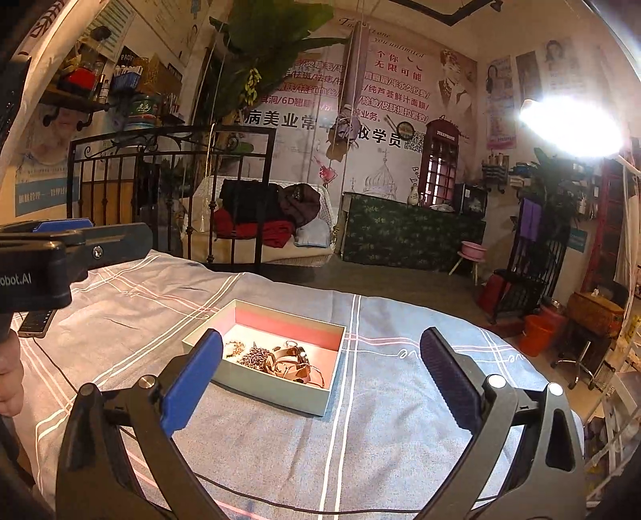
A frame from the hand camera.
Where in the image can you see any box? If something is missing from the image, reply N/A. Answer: (x=277, y=393)
